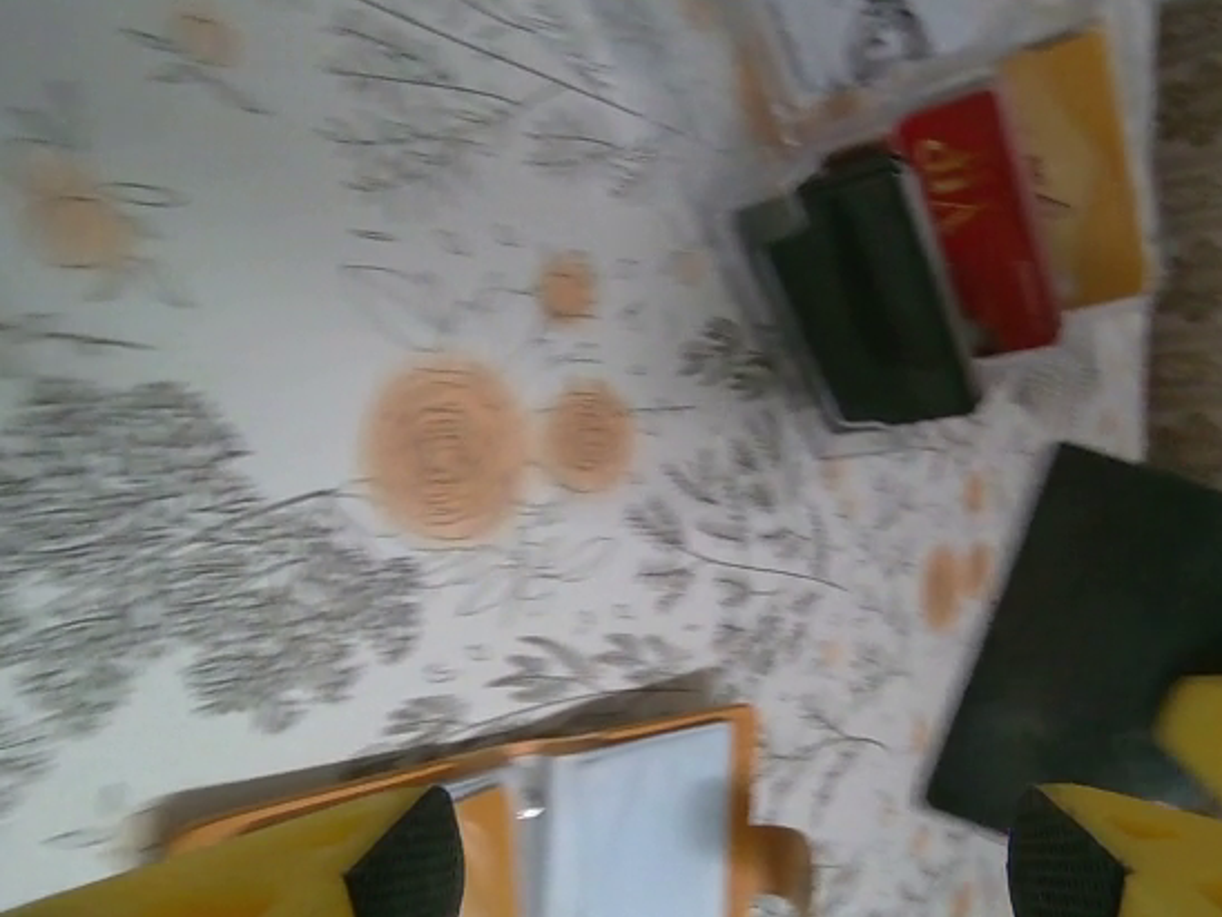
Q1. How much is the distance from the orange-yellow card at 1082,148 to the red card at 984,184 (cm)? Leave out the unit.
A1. 3.4

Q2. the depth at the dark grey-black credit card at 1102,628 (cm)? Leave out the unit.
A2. 17.9

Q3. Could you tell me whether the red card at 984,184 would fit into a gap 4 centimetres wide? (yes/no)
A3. Yes

